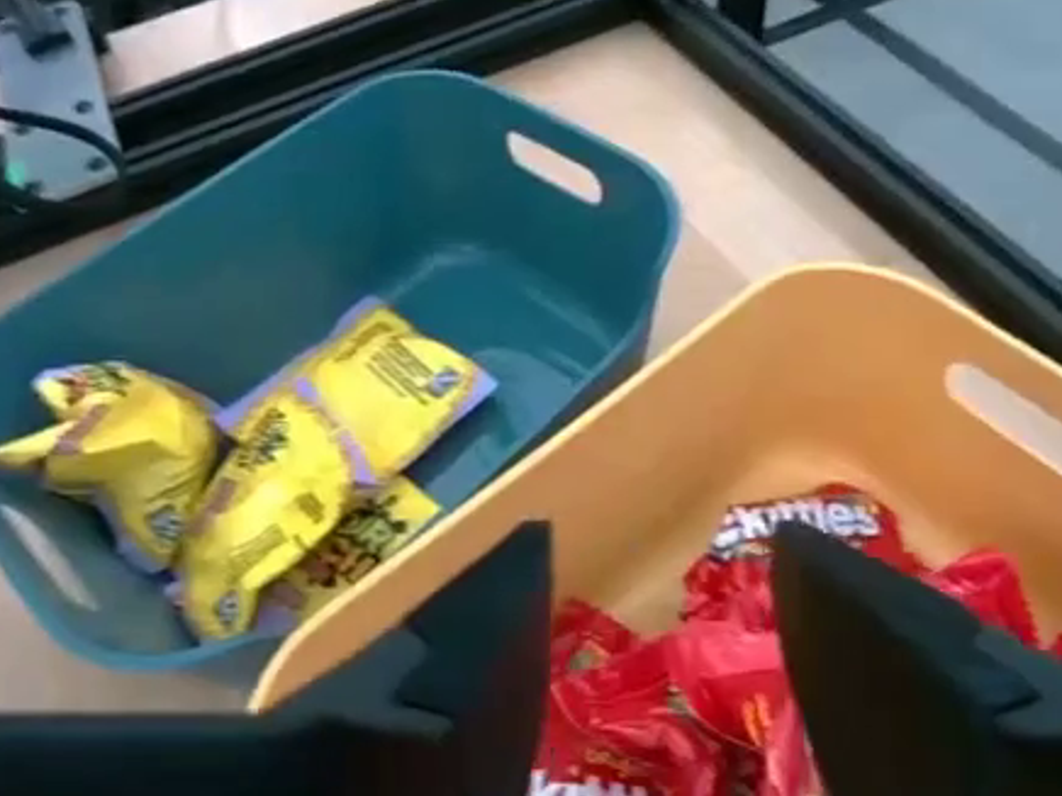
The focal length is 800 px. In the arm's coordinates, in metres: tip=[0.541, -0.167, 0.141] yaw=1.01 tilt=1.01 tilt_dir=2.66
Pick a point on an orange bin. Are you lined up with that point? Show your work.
Orange bin: at (846, 380)
Where the gripper would land, going straight down: (691, 730)
Gap right in the picture ≈ 0.053 m
Gap up in the picture ≈ 0.103 m
Picture right, in the arm's axes = (cos(yaw), sin(yaw)) = (cos(1.01), sin(1.01)) = (0.532, 0.847)
Picture up, in the arm's axes = (-sin(yaw), cos(yaw)) = (-0.847, 0.532)
Move = gap right × picture right + gap up × picture up = 0.053 × (0.532, 0.847) + 0.103 × (-0.847, 0.532) = (-0.059, 0.100) m
Target = tip + move = (0.541, -0.167) + (-0.059, 0.100) = (0.482, -0.067) m
Distance to move = √((-0.059)² + 0.100²) = 0.116 m
Lined up (within 0.02 m)? 0.116 ≥ 0.02, so no
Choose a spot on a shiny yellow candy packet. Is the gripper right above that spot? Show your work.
Shiny yellow candy packet: at (127, 453)
Where the gripper would land, going straight down: (691, 730)
Gap right in the picture ≈ -0.160 m
Gap up in the picture ≈ 0.079 m
Picture right, in the arm's axes = (cos(yaw), sin(yaw)) = (cos(1.01), sin(1.01)) = (0.532, 0.847)
Picture up, in the arm's axes = (-sin(yaw), cos(yaw)) = (-0.847, 0.532)
Move = gap right × picture right + gap up × picture up = -0.160 × (0.532, 0.847) + 0.079 × (-0.847, 0.532) = (-0.152, -0.093) m
Target = tip + move = (0.541, -0.167) + (-0.152, -0.093) = (0.389, -0.260) m
Distance to move = √((-0.152)² + (-0.093)²) = 0.178 m
Lined up (within 0.02 m)? 0.178 ≥ 0.02, so no
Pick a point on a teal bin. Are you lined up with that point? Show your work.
Teal bin: at (386, 203)
Where the gripper would land, going straight down: (691, 730)
Gap right in the picture ≈ -0.106 m
Gap up in the picture ≈ 0.200 m
Picture right, in the arm's axes = (cos(yaw), sin(yaw)) = (cos(1.01), sin(1.01)) = (0.532, 0.847)
Picture up, in the arm's axes = (-sin(yaw), cos(yaw)) = (-0.847, 0.532)
Move = gap right × picture right + gap up × picture up = -0.106 × (0.532, 0.847) + 0.200 × (-0.847, 0.532) = (-0.226, 0.017) m
Target = tip + move = (0.541, -0.167) + (-0.226, 0.017) = (0.315, -0.150) m
Distance to move = √((-0.226)² + 0.017²) = 0.227 m
Lined up (within 0.02 m)? 0.227 ≥ 0.02, so no
